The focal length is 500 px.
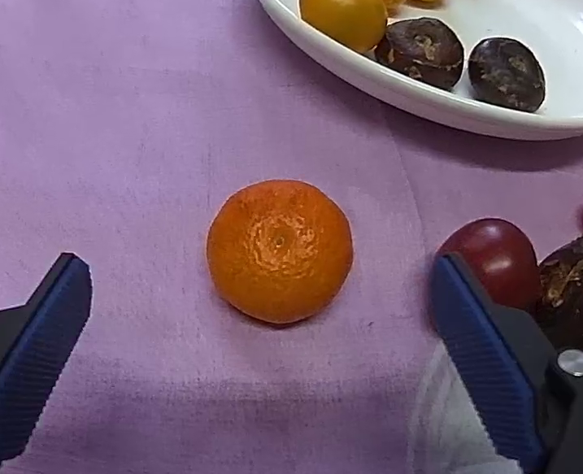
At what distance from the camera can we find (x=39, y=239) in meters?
0.161

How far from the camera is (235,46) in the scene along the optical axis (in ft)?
0.759

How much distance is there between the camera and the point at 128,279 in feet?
0.524

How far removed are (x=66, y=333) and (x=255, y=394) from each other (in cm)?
6.5

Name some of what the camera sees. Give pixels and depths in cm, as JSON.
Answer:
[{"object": "mandarin", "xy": [279, 250], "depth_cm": 14.2}, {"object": "white oval plate", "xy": [576, 50], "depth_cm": 27.0}]

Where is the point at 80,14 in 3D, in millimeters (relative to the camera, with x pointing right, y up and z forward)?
(-113, 115, 229)

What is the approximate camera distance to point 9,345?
3.11 inches

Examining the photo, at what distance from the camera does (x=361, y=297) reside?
0.170 meters

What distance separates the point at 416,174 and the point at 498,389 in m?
0.129

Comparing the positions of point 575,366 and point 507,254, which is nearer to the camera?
point 575,366

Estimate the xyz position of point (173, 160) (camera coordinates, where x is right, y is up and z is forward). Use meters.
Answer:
(-0.046, 0.029, 0.189)

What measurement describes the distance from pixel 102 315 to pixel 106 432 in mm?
39

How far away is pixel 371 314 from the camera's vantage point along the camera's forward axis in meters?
0.166

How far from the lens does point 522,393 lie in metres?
0.077

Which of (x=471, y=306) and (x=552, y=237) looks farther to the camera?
(x=552, y=237)

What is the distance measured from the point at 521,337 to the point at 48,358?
9.2 centimetres

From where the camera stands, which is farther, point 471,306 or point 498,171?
point 498,171

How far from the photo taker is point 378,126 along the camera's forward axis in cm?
21.4
